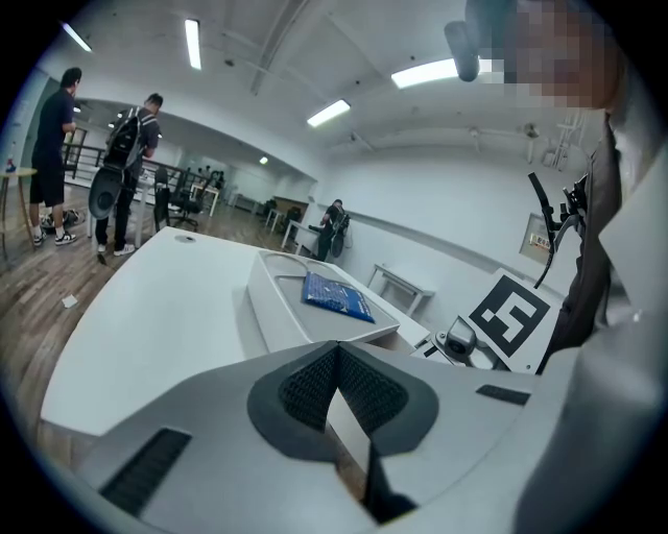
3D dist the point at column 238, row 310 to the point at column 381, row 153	3863 millimeters
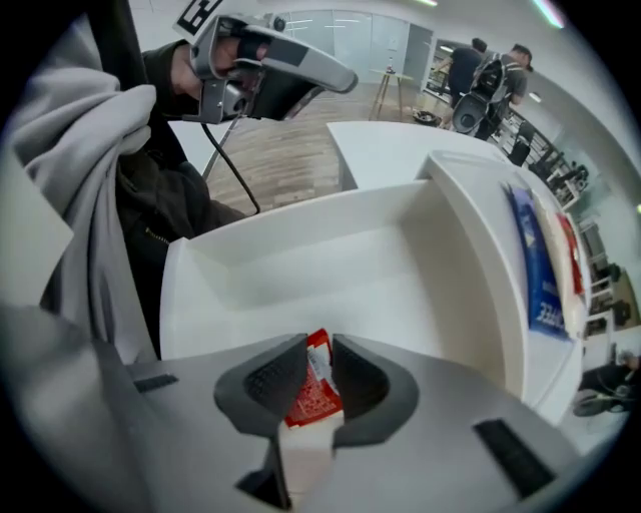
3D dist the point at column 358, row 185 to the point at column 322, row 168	1348 millimeters
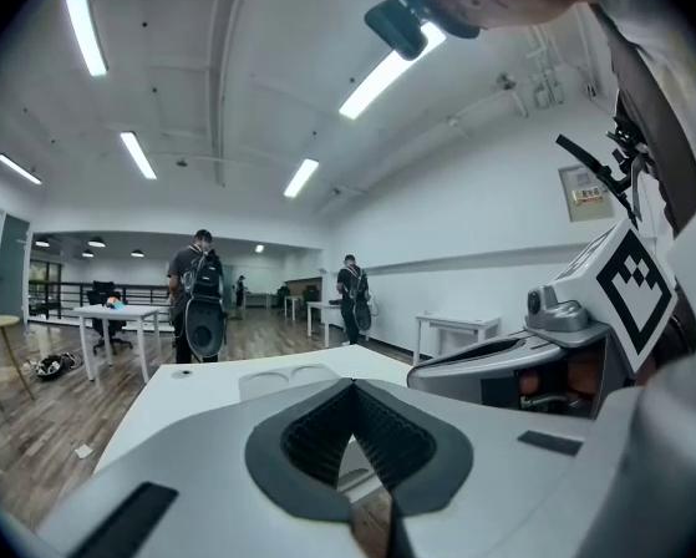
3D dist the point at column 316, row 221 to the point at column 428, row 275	3380 millimeters
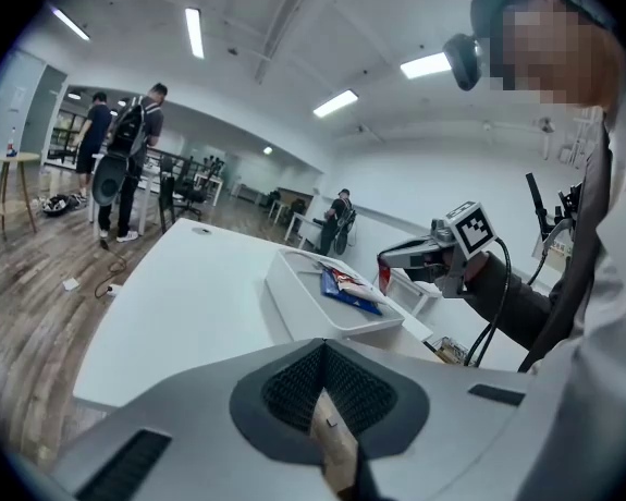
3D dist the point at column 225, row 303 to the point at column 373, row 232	3009 millimeters
